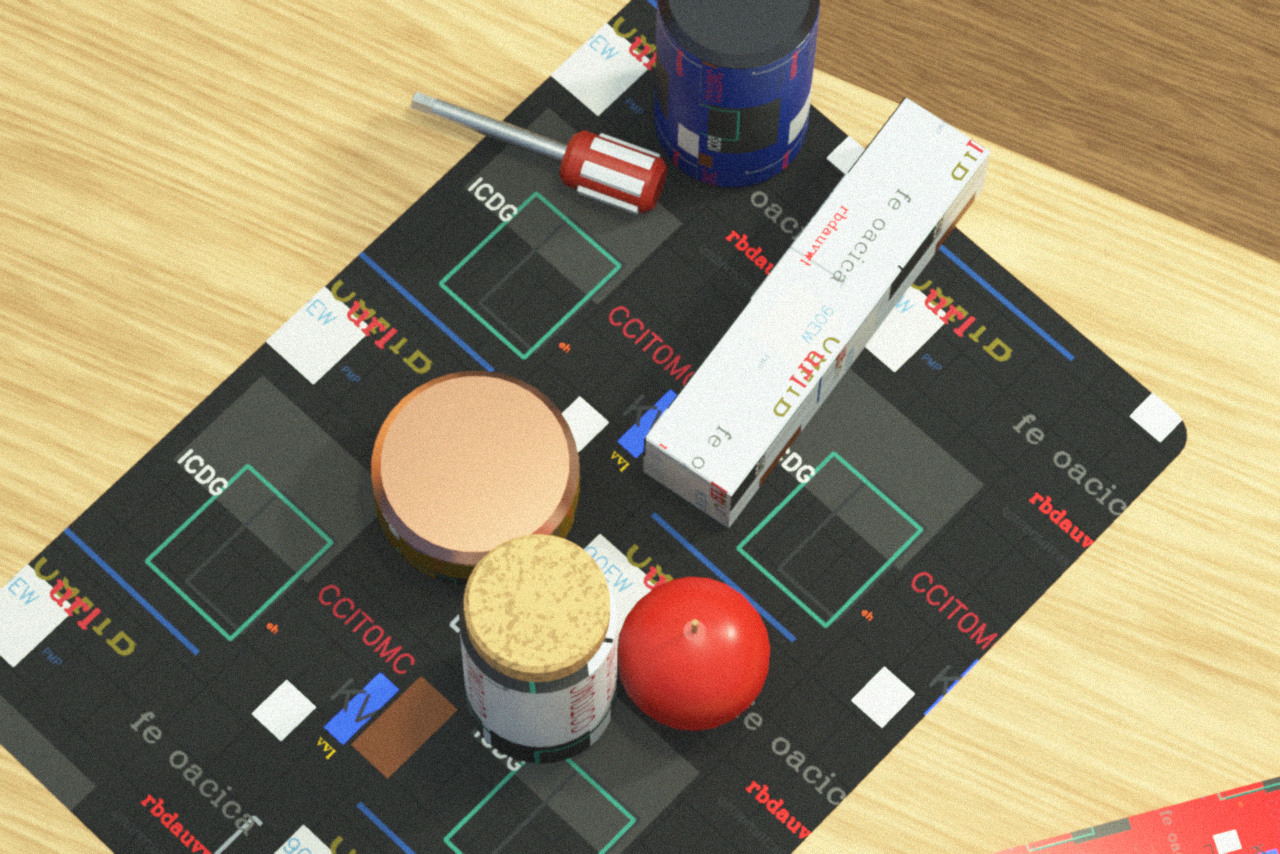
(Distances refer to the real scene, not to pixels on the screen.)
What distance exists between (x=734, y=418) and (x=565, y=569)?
139 mm

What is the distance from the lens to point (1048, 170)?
5.987 ft

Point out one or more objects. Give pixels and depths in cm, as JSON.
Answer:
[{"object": "jar", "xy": [539, 649], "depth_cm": 162.0}, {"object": "screwdriver", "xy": [580, 160], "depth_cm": 179.8}]

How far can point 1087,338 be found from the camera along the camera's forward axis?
5.892 ft

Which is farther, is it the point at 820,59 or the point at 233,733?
the point at 820,59

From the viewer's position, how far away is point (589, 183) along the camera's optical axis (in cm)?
180.0

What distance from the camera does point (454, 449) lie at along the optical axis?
1.74 meters

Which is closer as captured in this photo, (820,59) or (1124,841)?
(1124,841)

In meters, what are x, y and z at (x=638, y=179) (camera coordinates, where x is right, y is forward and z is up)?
(-0.001, 1.794, 0.104)

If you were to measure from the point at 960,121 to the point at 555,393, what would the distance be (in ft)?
3.19

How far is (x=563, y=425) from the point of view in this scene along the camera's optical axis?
1.74 m

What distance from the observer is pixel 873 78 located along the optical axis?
2719 mm

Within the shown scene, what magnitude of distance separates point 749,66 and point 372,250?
0.652 feet

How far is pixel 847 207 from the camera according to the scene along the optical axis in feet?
5.82

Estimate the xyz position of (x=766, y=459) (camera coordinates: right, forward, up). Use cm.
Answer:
(5.2, 174.7, -1.3)

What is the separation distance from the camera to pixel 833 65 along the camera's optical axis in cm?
272.3

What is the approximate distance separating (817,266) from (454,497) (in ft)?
0.59
